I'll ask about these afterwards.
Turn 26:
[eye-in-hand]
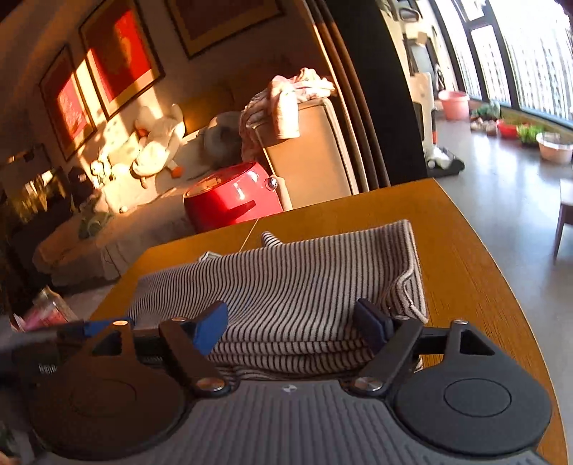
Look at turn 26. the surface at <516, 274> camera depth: 71.5 cm
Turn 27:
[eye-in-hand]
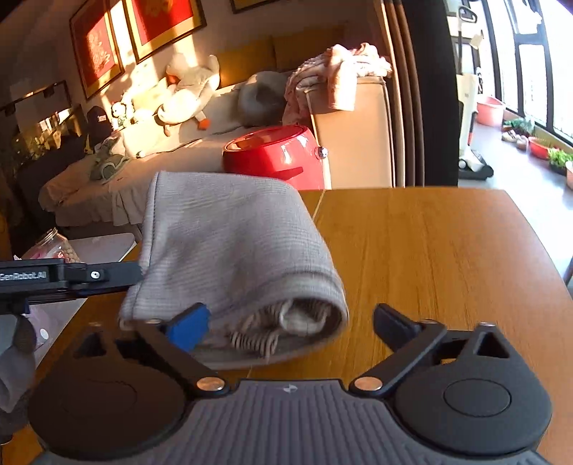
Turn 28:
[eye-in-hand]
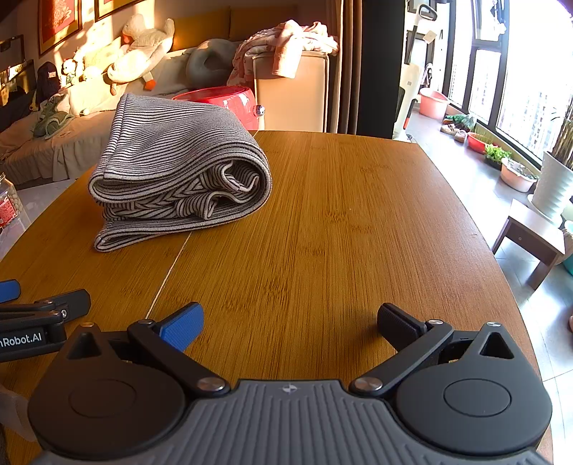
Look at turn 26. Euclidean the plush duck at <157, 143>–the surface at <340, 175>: 131.2 cm
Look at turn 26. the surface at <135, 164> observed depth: 156.3 cm
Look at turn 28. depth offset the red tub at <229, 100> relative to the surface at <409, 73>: -71.5 cm
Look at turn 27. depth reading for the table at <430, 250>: 22.9 cm
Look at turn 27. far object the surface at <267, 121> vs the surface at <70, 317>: the surface at <267, 121>
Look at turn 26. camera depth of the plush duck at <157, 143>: 151.0 cm
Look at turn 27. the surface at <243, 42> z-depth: 128.2 cm
